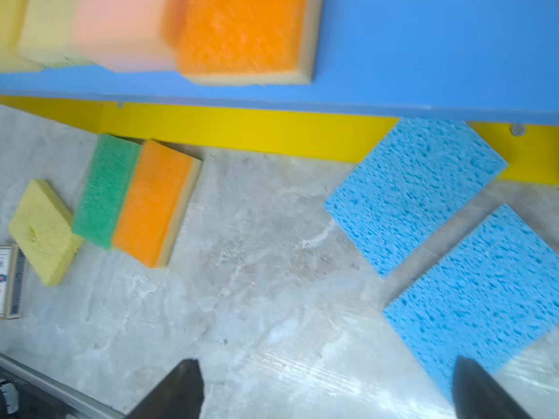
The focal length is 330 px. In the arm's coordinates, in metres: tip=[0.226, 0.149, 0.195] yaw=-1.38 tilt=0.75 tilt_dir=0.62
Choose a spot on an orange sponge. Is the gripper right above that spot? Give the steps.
Orange sponge: pixel (248, 37)
Going straight down, the gripper lands at: (404, 303)
Error right in the picture: about -0.041 m
Error up in the picture: about 0.122 m
Picture right, in the arm's axes = (cos(yaw), sin(yaw)) = (cos(-1.38), sin(-1.38)) = (0.190, -0.982)
Picture up, in the arm's axes = (-sin(yaw), cos(yaw)) = (0.982, 0.190)
Move = error right * picture right + error up * picture up = -0.041 * (0.190, -0.982) + 0.122 * (0.982, 0.190) = (0.112, 0.063) m
Target = tip + move = (0.226, 0.149) + (0.112, 0.063) = (0.338, 0.212) m
Length of the move = sqrt(0.112^2 + 0.063^2) = 0.129 m
Lined up (within 0.02 m)? 0.129 >= 0.02, so no
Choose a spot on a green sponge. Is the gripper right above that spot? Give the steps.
Green sponge: pixel (118, 153)
Going straight down, the gripper lands at: (404, 303)
Error right in the picture: about -0.313 m
Error up in the picture: about 0.144 m
Picture right, in the arm's axes = (cos(yaw), sin(yaw)) = (cos(-1.38), sin(-1.38)) = (0.190, -0.982)
Picture up, in the arm's axes = (-sin(yaw), cos(yaw)) = (0.982, 0.190)
Move = error right * picture right + error up * picture up = -0.313 * (0.190, -0.982) + 0.144 * (0.982, 0.190) = (0.082, 0.335) m
Target = tip + move = (0.226, 0.149) + (0.082, 0.335) = (0.308, 0.484) m
Length of the move = sqrt(0.082^2 + 0.335^2) = 0.345 m
Lined up (within 0.02 m)? 0.345 >= 0.02, so no
